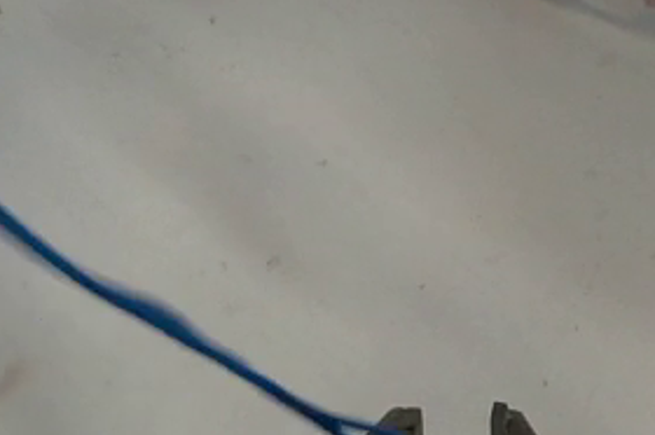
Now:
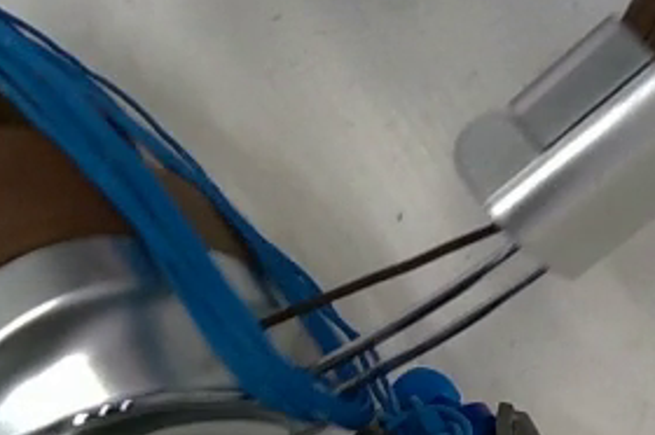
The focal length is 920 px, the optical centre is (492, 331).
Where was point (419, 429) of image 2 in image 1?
moved
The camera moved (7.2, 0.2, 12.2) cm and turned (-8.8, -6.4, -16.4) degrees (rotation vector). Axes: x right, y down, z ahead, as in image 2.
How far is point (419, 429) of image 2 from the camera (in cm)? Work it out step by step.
Same point in image 1: it moved, so can't triangulate
Estimated depth ≈ 13.0 cm
